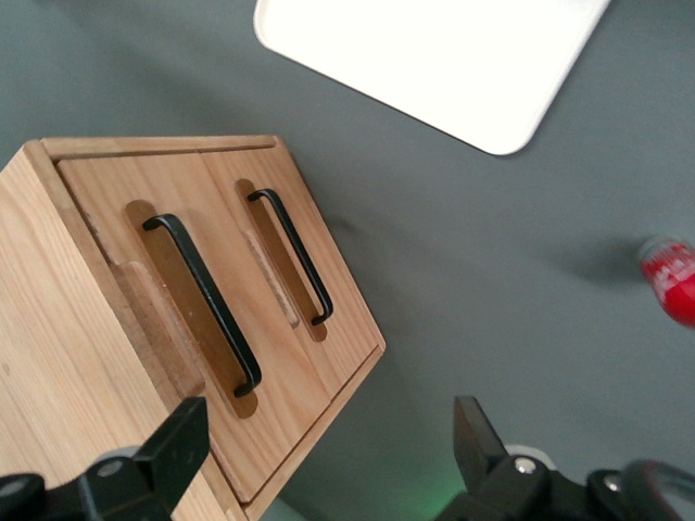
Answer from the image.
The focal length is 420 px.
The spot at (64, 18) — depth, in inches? Its depth is about 27.3 in.
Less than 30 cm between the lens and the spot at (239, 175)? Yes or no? No
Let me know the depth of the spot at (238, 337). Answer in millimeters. Approximately 350 mm.
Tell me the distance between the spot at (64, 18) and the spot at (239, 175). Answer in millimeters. ~509 mm
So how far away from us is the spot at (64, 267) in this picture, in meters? 0.314 m from the camera.
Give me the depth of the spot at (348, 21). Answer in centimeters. The depth is 50.2 cm.
